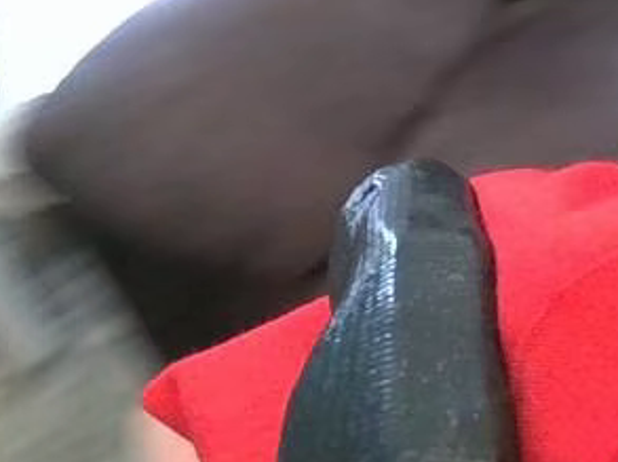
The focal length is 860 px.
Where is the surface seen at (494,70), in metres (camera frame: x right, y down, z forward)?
(0.170, -0.148, 0.765)

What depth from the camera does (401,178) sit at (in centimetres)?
8.1

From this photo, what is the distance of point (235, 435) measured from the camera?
82 millimetres

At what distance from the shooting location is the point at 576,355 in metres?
0.056

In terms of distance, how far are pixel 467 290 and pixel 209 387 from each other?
0.036 m

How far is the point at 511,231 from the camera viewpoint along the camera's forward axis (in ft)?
0.234

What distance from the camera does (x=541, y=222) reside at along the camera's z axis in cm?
7.2

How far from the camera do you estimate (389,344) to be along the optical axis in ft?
0.189

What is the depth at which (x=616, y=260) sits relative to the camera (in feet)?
0.195

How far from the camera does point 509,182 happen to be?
0.088m

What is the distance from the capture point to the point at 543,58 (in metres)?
0.753

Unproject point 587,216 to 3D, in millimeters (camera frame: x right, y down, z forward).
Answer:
(23, -1, 69)

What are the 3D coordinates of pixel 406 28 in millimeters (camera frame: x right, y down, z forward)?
(87, -184, 756)
